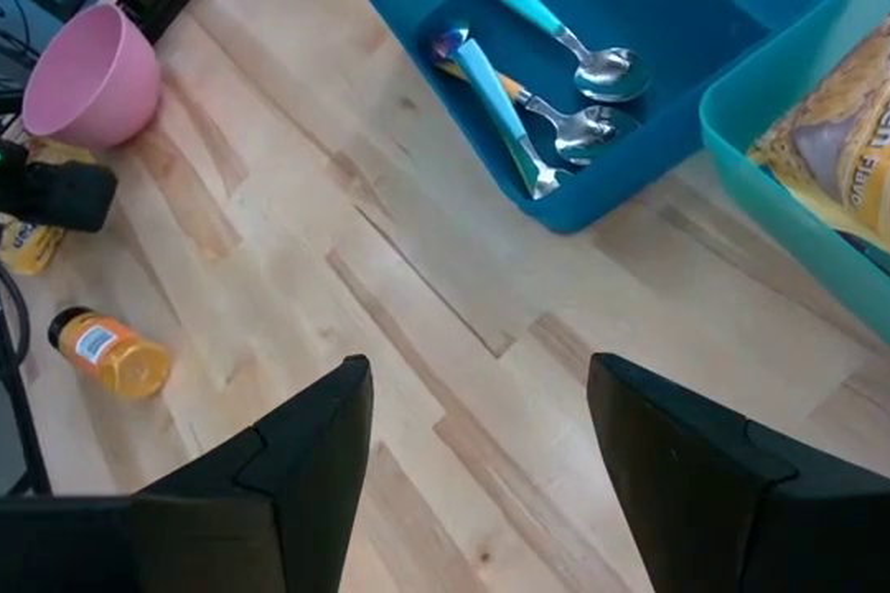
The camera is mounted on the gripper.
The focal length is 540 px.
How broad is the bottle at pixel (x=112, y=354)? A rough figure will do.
Around 2 inches.

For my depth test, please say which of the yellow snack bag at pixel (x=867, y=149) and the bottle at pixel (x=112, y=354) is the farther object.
The bottle.

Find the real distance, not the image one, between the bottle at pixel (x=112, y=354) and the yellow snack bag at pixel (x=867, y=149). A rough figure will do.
Around 18 inches.

